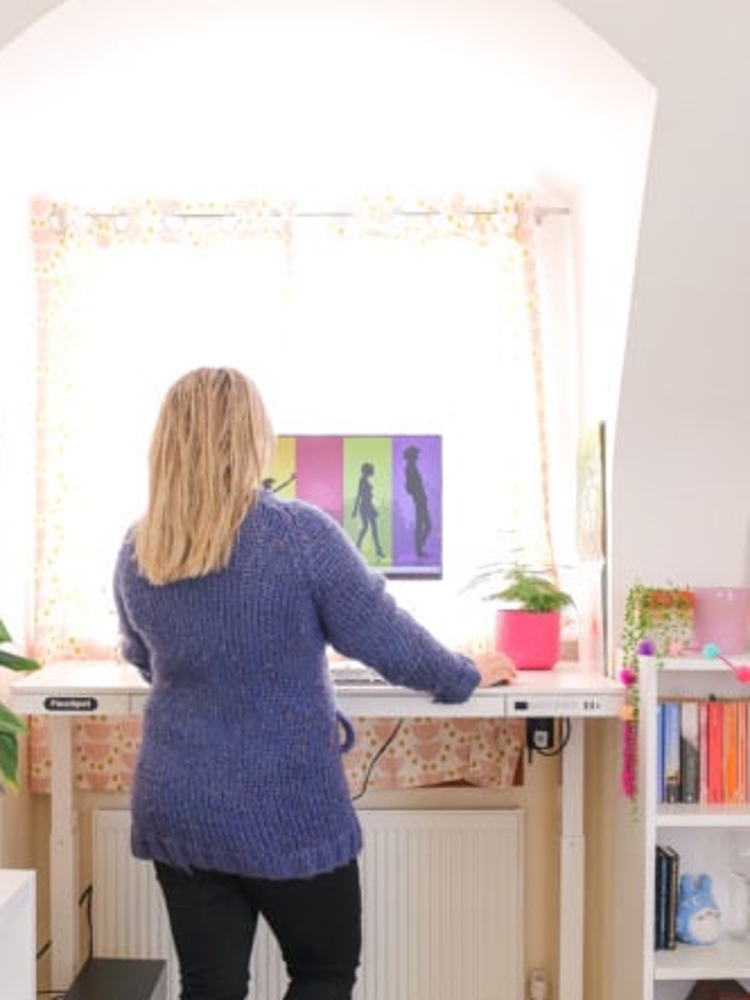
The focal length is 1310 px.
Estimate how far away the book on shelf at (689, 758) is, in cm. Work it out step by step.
Edge pixels: (689, 701), (689, 804)
Physical span ≈ 20.1 cm
Apparent span = 804 - 701 = 103 px
Distance = focal length × physical span / apparent span = 1310 × 20.1 / 103 = 255.6 cm
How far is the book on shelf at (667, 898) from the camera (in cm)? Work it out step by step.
Edge pixels: (667, 846), (667, 950)
Physical span ≈ 20.3 cm
Apparent span = 950 - 846 = 104 px
Distance = focal length × physical span / apparent span = 1310 × 20.3 / 104 = 255.7 cm
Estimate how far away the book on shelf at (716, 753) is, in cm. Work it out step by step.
Edge pixels: (714, 700), (714, 804)
Physical span ≈ 20.5 cm
Apparent span = 804 - 700 = 104 px
Distance = focal length × physical span / apparent span = 1310 × 20.5 / 104 = 258.2 cm
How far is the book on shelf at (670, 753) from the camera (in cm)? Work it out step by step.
Edge pixels: (670, 701), (671, 804)
Physical span ≈ 20.1 cm
Apparent span = √((671 - 670)² + (804 - 701)²) = 103 px
Distance = focal length × physical span / apparent span = 1310 × 20.1 / 103 = 255.6 cm
